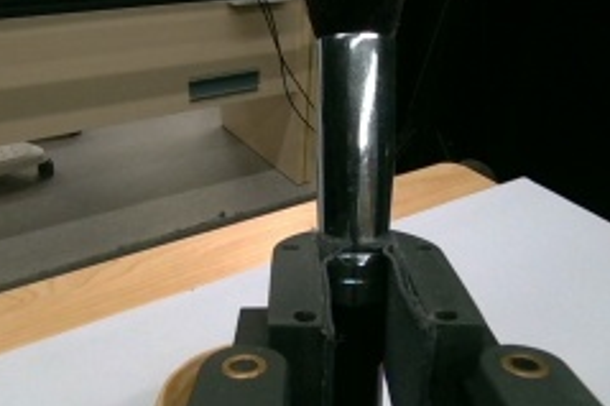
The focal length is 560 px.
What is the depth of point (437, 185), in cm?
63.7
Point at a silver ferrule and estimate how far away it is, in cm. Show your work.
Location: (353, 52)
Opposite edges: (357, 34), (357, 246)
Apparent span = 246 - 34 = 212 px
Physical span ≈ 3.1 cm
Depth = focal length * physical span / apparent span = 560 * 3.1 / 212 = 8.2 cm
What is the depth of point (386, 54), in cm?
8.1
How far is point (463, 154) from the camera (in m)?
1.62
